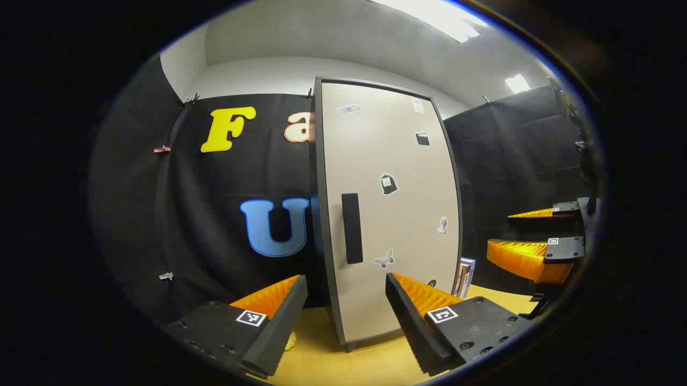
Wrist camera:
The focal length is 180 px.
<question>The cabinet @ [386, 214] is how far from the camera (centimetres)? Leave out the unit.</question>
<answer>36.4</answer>
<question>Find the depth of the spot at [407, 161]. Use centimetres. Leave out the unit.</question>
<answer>39.7</answer>
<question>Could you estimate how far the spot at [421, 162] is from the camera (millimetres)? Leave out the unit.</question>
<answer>408</answer>
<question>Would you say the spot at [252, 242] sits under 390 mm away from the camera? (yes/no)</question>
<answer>no</answer>
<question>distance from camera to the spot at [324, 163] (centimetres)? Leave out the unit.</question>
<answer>34.5</answer>
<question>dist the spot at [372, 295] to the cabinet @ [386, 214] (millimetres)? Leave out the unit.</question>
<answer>222</answer>
